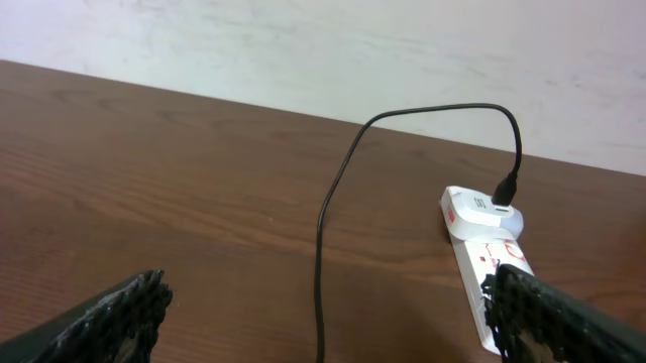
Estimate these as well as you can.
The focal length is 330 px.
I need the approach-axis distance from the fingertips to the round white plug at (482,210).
Looks like 0.204 m.
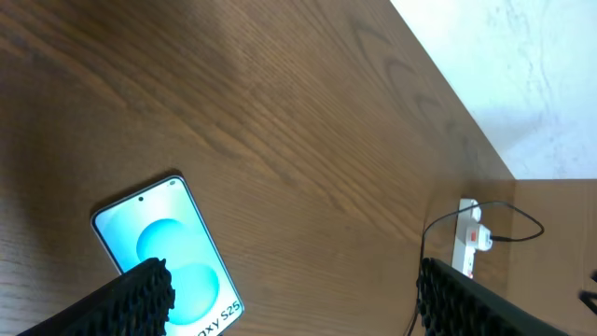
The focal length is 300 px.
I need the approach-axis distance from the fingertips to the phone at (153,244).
Looks like 0.111 m.
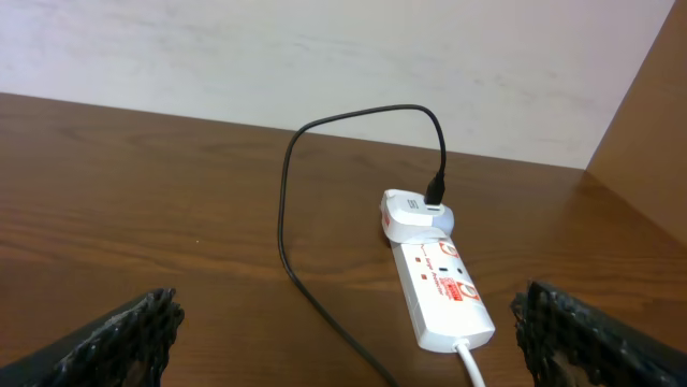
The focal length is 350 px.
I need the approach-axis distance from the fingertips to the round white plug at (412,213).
Looks like 0.230 m.
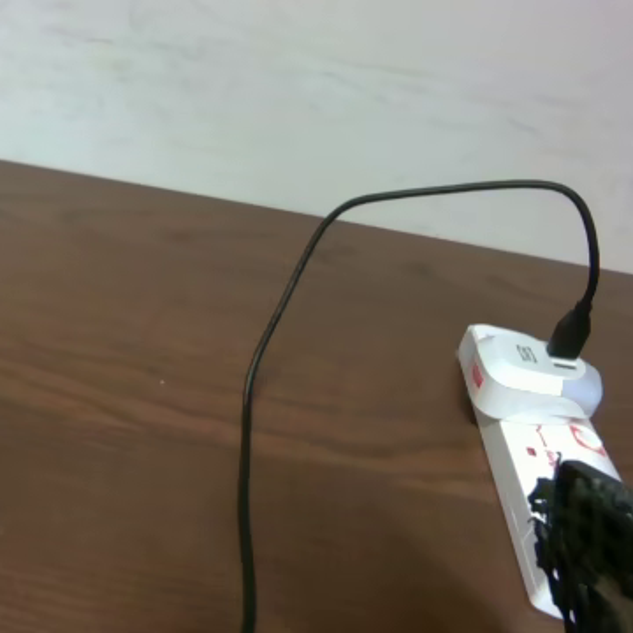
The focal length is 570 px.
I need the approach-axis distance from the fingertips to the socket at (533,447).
Looks like 0.177 m.
